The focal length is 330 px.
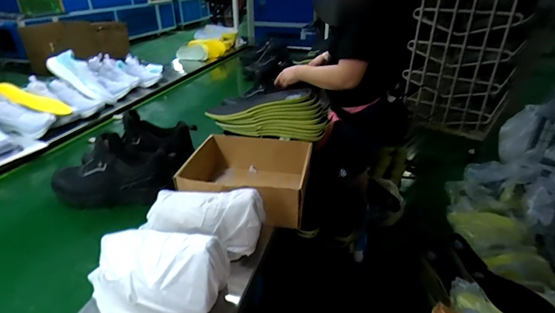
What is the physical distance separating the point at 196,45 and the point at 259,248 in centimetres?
152.5

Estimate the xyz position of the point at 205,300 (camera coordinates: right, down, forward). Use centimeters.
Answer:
(-10.1, 20.1, 45.9)

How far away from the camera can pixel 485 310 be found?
95.6 cm

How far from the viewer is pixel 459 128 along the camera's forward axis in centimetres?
202.6

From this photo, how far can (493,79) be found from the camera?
1805 millimetres

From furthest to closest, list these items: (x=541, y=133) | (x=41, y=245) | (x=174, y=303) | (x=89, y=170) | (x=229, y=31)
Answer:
(x=229, y=31), (x=541, y=133), (x=89, y=170), (x=41, y=245), (x=174, y=303)

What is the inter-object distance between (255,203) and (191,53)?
59.99 inches

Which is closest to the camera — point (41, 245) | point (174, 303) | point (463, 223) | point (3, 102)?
point (174, 303)

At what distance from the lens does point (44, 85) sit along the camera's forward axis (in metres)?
1.10

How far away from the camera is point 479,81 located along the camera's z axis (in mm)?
1860

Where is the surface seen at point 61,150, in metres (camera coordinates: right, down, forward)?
(-0.733, -0.021, 1.118)

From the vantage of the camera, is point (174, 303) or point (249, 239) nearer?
point (174, 303)

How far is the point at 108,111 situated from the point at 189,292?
1.03 metres

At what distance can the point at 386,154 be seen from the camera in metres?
1.68

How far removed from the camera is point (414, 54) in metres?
2.02

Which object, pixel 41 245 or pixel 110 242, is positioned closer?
pixel 110 242

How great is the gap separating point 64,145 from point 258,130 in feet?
2.45

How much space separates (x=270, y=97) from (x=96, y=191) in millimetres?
599

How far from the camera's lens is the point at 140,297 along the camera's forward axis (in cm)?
46.8

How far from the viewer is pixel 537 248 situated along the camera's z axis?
1.31 m

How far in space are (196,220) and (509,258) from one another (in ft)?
4.20

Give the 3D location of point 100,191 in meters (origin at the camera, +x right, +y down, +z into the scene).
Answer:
(-0.414, 0.083, 0.771)

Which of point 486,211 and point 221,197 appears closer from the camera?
point 221,197
